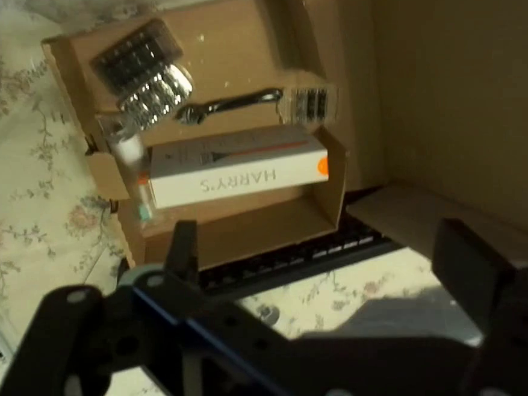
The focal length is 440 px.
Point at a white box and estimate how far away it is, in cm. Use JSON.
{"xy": [255, 160], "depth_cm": 46.0}
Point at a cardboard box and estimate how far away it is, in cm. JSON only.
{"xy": [456, 46], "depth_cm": 41.1}
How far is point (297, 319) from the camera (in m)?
0.68
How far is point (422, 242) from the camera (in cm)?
46.1
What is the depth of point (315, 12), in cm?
51.2
